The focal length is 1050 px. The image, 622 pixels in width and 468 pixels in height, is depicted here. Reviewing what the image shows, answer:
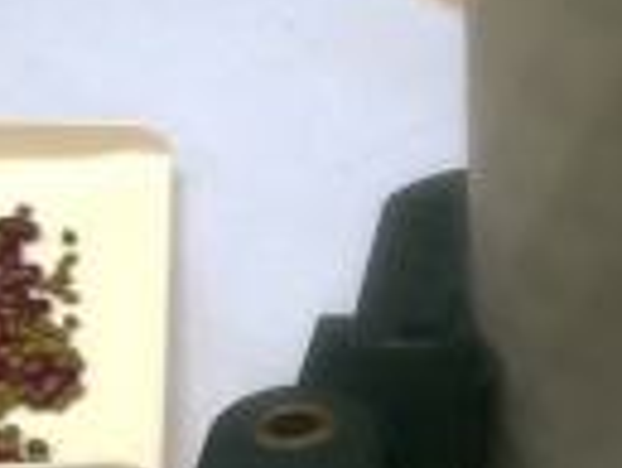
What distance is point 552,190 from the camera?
6.6 cm

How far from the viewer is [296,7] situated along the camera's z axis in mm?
552

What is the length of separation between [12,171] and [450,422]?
0.360 m

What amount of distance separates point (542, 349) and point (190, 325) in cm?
29.3

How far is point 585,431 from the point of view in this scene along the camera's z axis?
79mm

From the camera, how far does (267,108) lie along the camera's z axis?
0.474m

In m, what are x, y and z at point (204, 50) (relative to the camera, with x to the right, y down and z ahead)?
(-0.047, -0.087, 0.512)

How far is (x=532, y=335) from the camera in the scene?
0.076 m

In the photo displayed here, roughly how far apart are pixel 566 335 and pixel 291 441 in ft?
0.068

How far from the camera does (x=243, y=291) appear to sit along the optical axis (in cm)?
37.6

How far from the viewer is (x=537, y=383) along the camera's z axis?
0.078 metres

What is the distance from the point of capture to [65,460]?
31.0 cm

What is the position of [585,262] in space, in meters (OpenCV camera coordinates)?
(0.018, 0.002, 0.068)

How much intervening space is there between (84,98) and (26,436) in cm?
19.8

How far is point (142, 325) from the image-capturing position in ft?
1.166

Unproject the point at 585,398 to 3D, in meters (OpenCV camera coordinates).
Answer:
(0.021, 0.012, 0.076)
